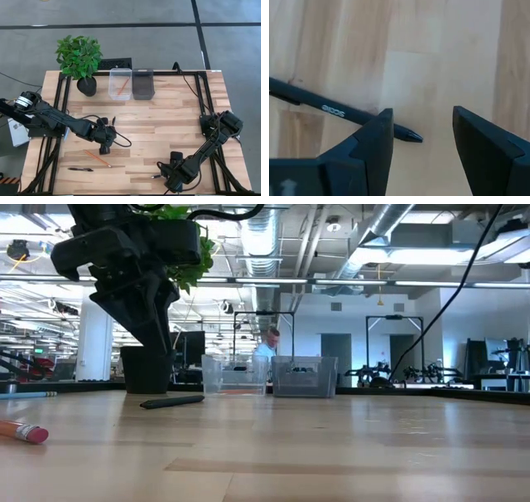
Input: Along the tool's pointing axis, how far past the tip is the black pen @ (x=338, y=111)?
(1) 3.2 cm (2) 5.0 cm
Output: 2
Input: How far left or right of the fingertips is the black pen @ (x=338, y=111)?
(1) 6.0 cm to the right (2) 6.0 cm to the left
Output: 2
